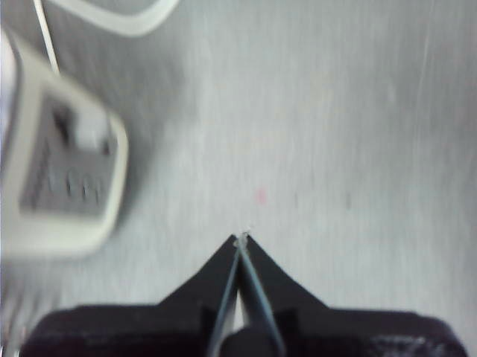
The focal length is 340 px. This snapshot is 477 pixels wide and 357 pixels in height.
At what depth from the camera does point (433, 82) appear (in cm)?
35.7

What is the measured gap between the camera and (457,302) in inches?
12.55

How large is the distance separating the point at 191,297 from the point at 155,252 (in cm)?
29.0

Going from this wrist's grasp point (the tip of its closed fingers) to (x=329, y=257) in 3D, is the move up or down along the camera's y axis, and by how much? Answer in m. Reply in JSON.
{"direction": "down", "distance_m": 0.055}

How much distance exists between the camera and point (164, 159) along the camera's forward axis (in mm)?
373

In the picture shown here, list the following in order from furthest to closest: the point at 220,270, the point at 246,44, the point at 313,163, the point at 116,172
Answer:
1. the point at 246,44
2. the point at 313,163
3. the point at 116,172
4. the point at 220,270

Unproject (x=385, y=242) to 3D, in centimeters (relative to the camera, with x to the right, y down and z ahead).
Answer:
(14.0, 6.5, 33.4)

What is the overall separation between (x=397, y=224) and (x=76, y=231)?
11.74 inches

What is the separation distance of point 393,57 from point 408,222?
17.7cm

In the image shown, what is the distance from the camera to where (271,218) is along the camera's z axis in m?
0.350

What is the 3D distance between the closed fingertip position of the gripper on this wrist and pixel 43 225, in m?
0.180

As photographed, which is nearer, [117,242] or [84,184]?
[84,184]

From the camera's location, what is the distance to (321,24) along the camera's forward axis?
380mm

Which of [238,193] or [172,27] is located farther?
[172,27]

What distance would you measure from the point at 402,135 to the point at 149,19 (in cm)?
31.7

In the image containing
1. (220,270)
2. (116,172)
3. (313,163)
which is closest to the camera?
(220,270)

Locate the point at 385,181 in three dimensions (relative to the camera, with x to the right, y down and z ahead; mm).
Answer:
(144, 5, 344)

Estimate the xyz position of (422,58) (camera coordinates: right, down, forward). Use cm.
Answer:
(19.1, -12.8, 36.2)

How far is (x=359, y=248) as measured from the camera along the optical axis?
1.103 ft

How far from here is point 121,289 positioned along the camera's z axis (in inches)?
13.93

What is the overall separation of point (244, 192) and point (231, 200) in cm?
1.6

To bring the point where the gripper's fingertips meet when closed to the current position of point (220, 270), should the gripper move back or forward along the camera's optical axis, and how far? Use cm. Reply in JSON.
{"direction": "back", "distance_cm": 3.7}

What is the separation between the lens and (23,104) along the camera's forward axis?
20.6 cm

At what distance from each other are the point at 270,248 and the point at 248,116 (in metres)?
0.145

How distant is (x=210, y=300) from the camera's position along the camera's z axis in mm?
81

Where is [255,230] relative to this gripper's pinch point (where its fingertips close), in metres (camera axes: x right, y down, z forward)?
(0.011, 0.029, 0.216)

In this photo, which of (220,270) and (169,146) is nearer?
(220,270)
